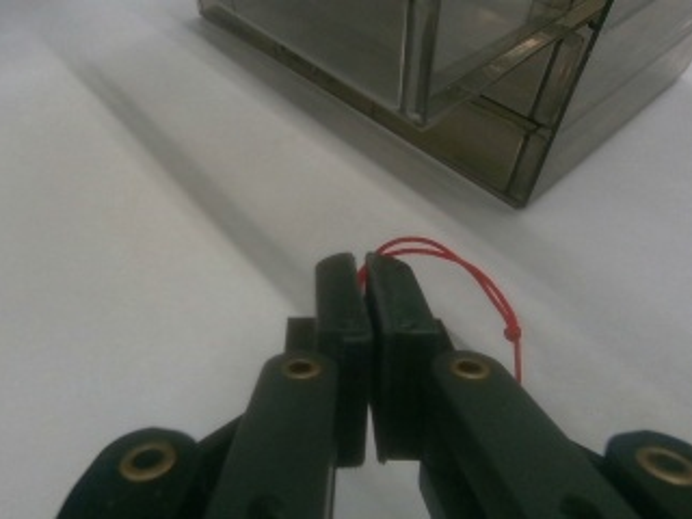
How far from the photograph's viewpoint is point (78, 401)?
14.0 centimetres

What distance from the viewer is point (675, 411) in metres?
0.141

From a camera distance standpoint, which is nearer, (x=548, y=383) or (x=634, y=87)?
(x=548, y=383)

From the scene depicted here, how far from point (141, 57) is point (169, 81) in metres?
0.035

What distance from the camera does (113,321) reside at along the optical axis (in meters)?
0.158

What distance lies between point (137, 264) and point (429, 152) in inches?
5.08

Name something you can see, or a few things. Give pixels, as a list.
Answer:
- thin red string (466,269)

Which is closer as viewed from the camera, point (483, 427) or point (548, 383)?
point (483, 427)

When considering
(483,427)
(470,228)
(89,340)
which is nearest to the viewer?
(483,427)

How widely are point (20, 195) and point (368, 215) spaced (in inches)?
5.94

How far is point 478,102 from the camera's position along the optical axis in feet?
0.558

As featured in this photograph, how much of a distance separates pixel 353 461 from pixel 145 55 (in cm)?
26.8

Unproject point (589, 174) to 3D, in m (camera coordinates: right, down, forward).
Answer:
(0.100, -0.035, 0.200)

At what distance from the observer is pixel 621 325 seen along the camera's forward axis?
0.517 feet

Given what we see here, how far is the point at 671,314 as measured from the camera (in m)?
0.160

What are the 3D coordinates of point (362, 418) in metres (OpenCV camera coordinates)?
(0.003, 0.026, 0.077)

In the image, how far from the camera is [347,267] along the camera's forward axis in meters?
0.098

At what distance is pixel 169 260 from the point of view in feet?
0.571
